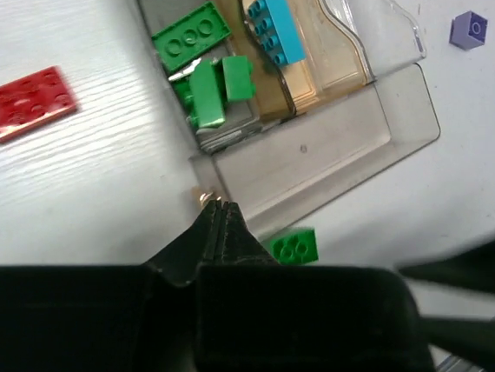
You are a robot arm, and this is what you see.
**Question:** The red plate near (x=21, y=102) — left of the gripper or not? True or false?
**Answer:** True.

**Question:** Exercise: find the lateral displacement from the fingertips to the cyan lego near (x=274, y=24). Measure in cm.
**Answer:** right by 4

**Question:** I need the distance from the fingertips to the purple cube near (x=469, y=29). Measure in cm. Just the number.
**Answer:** 42

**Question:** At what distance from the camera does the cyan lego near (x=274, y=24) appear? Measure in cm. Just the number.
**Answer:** 29

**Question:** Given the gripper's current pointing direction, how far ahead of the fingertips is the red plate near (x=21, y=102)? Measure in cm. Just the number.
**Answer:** 10

